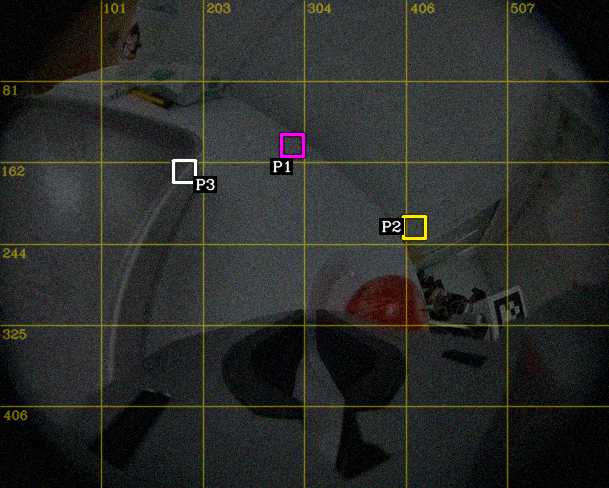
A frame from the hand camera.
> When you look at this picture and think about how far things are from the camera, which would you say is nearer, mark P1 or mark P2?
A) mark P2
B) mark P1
B
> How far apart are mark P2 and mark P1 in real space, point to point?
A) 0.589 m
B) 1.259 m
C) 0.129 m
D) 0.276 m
B
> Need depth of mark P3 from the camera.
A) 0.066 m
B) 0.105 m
A
